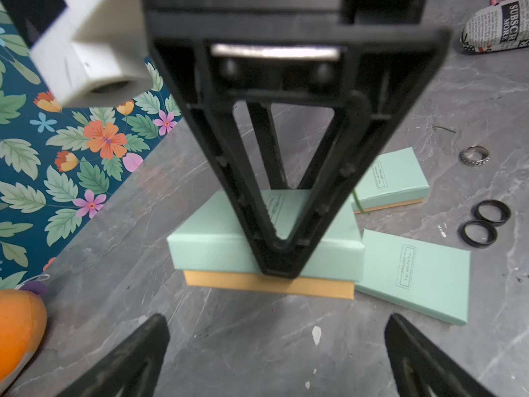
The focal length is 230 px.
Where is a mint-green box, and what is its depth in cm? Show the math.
Pixel: (416, 273)
Opposite edges: (408, 308), (422, 241)
Size in pixels = √((422 − 408)² + (308 − 241)²) = 68 px
Physical size ≈ 5.2 cm
Depth = focal length × physical size / size in pixels = 230 × 5.2 / 68 = 17.6 cm
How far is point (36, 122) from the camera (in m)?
0.396
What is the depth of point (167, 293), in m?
0.294
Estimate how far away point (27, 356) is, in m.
0.296
